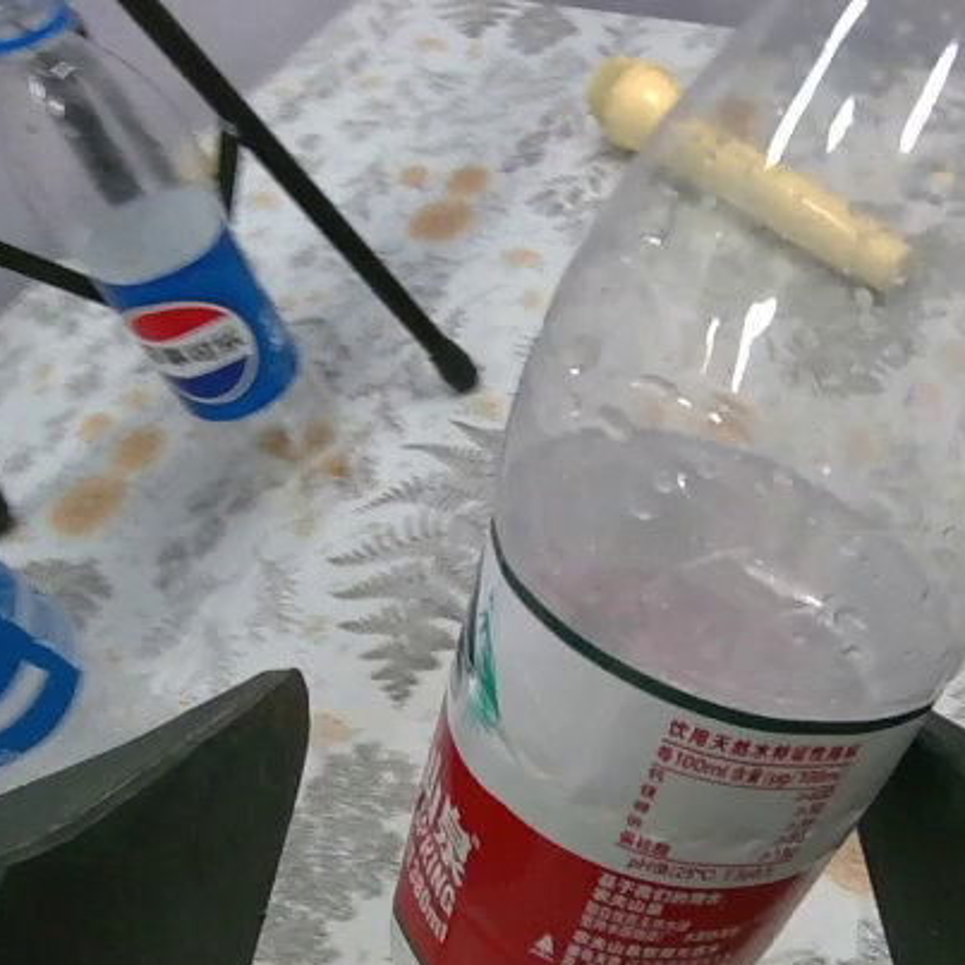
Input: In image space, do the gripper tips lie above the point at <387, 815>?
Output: yes
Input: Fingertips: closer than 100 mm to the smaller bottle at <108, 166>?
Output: no
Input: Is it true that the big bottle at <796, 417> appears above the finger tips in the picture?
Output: yes
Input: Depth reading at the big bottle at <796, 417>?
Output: 79 mm
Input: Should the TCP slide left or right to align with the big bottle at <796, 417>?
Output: right
